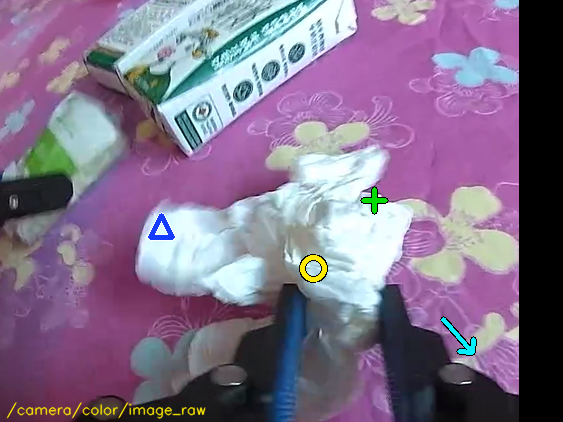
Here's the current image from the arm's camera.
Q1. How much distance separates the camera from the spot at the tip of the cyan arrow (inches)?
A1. ~4.4 inches

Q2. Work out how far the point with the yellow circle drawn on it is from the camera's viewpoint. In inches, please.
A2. ~4.4 inches

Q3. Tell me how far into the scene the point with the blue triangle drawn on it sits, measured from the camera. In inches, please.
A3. ~5.5 inches

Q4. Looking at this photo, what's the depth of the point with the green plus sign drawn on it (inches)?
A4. ~4.8 inches

